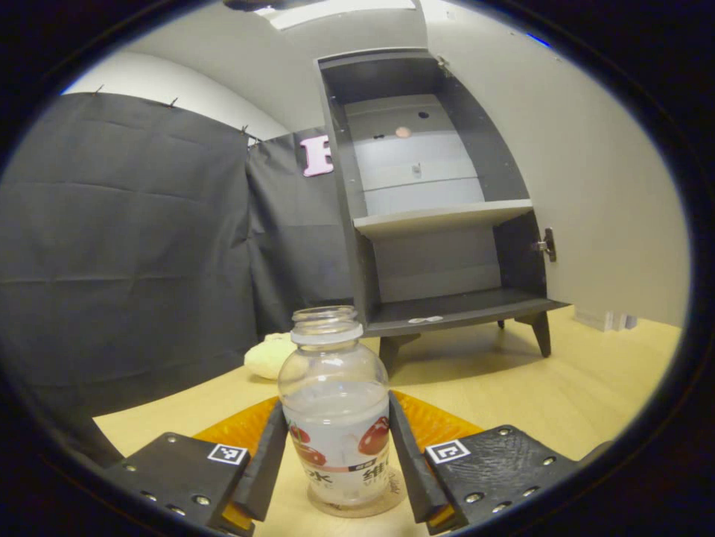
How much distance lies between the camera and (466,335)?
2.176ft

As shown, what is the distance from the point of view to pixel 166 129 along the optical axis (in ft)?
2.315

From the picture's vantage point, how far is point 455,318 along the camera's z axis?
1.293ft

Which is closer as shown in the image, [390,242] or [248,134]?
[390,242]

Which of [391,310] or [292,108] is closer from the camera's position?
[391,310]

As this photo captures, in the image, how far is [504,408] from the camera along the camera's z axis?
26.5 centimetres

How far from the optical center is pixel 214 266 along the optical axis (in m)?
0.947

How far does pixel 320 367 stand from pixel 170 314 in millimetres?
936

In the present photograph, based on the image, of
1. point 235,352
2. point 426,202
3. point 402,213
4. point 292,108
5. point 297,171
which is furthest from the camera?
point 292,108

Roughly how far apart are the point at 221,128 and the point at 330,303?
54.98 inches

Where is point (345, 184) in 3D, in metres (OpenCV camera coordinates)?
(-0.018, -0.178, 0.420)

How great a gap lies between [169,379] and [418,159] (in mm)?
1277

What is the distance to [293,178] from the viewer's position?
46.31 inches

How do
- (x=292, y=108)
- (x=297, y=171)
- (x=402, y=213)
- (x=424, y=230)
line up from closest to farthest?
(x=402, y=213) < (x=424, y=230) < (x=297, y=171) < (x=292, y=108)

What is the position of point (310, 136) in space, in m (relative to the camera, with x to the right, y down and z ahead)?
(-0.260, -0.929, 1.239)

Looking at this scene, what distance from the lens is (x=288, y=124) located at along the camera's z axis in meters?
2.263

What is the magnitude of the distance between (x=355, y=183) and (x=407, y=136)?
34.5 centimetres

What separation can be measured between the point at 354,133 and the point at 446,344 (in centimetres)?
82.9

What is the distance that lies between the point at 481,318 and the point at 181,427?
0.588 metres

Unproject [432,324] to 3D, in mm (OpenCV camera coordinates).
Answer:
(133, 111, 394)

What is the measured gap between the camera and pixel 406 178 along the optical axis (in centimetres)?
68.0

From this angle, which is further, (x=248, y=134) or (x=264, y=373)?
(x=248, y=134)

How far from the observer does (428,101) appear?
65.5 cm
